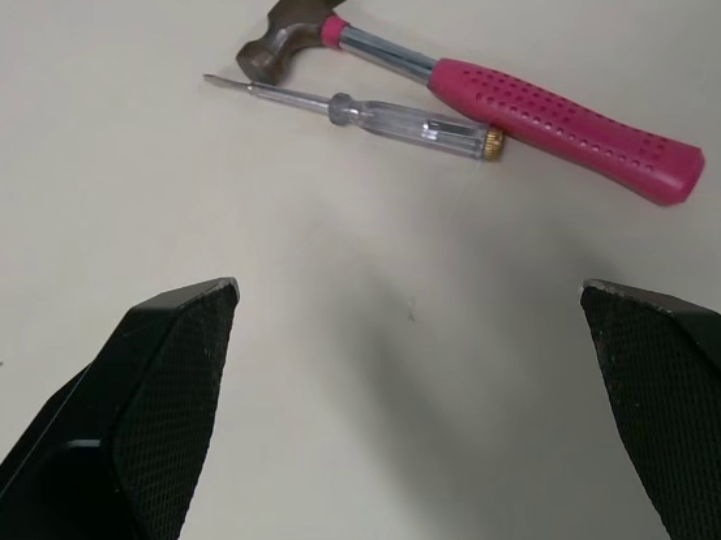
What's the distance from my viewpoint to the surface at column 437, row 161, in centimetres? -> It's 19 centimetres away.
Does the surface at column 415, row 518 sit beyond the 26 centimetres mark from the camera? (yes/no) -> No.
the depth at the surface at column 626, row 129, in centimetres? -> Roughly 18 centimetres from the viewpoint.
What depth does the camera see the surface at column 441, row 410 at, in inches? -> Somewhere near 7 inches.
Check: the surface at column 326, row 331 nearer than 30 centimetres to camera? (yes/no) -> Yes.
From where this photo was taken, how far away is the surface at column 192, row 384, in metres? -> Somewhere near 0.08 metres.
